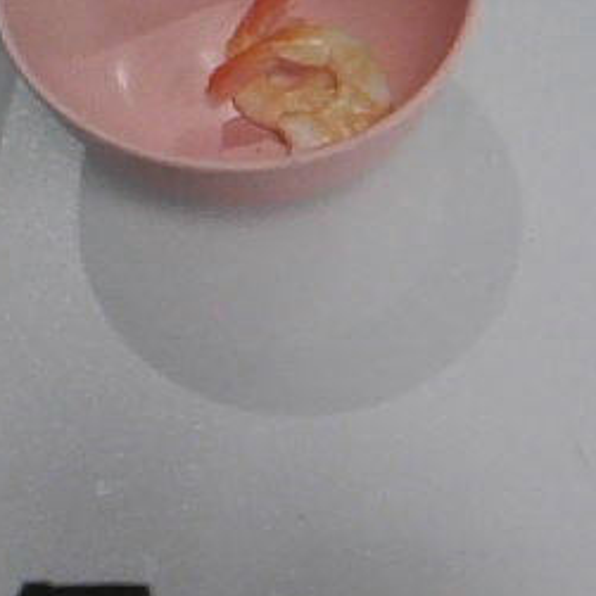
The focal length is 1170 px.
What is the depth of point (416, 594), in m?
0.316
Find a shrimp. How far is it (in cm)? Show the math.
Position in the image: (307, 81)
Edges: (259, 125), (343, 31)
Apparent size = √((343 − 259)² + (125 − 31)²) = 126 px
Actual size ≈ 3.9 cm
Depth = focal length × actual size ÷ apparent size = 1170 × 3.9 ÷ 126 = 36.2 cm
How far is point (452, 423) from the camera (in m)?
0.336
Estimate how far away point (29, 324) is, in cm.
34.3
